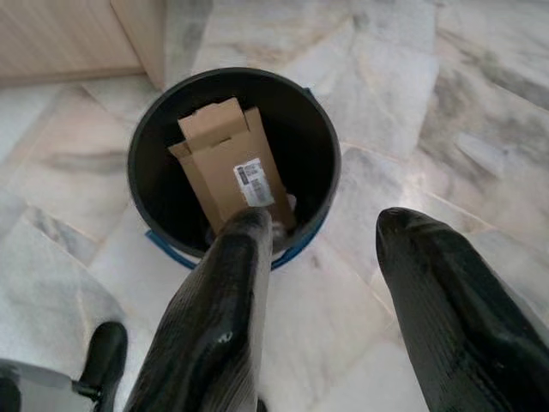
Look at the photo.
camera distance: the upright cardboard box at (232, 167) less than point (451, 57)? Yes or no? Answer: Yes
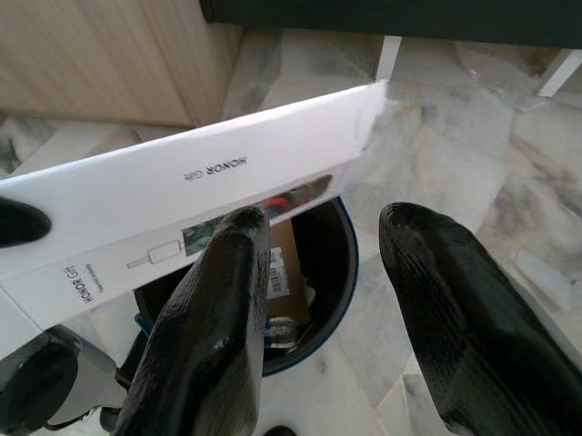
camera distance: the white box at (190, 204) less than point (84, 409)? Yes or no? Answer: Yes
